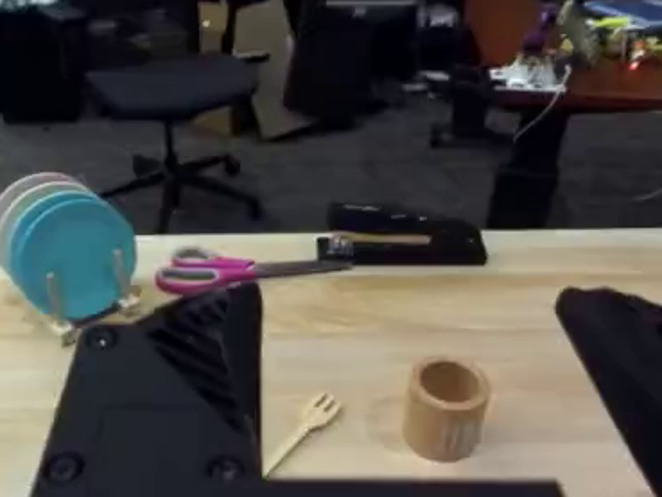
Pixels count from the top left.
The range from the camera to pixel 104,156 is 2.86 metres.
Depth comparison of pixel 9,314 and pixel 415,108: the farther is pixel 415,108.
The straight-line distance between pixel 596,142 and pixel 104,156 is 2.26 metres.
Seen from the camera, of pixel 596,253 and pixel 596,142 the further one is pixel 596,142.
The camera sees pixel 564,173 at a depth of 2.89 metres.
